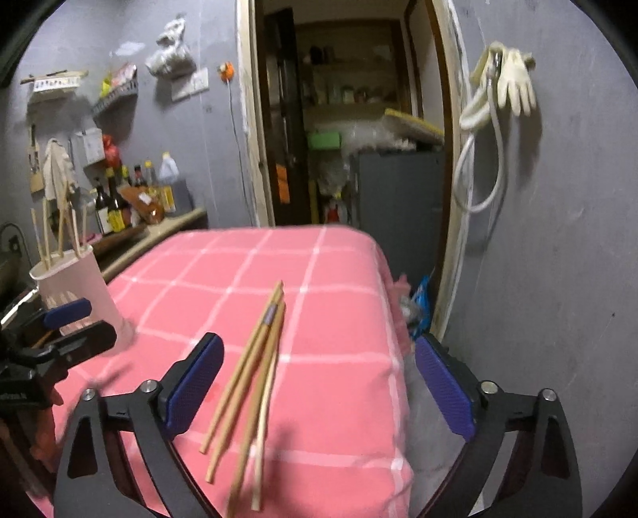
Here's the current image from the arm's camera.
Operator: Is the surface at (407, 191) out past 60 centimetres from the camera?
A) Yes
B) No
Robot: A
Operator: Is the surface at (229, 155) out past 170 centimetres from the camera?
A) No
B) Yes
Robot: A
Operator: Is the surface at (153, 230) out past 30 centimetres from the camera?
A) No
B) Yes
Robot: B
Operator: Is the surface at (387, 381) out past 10 centimetres from the camera?
A) Yes
B) No
Robot: A
Operator: Is the surface at (307, 205) out past 90 centimetres from the camera?
A) Yes
B) No
Robot: A
Operator: Is the surface at (278, 61) out past 200 centimetres from the camera?
A) No
B) Yes
Robot: A
Operator: If I drew a straight line from the surface at (109, 299) to the surface at (387, 381), how long would it be?
A) 53.8 centimetres
B) 19.2 centimetres
C) 32.2 centimetres
Robot: C
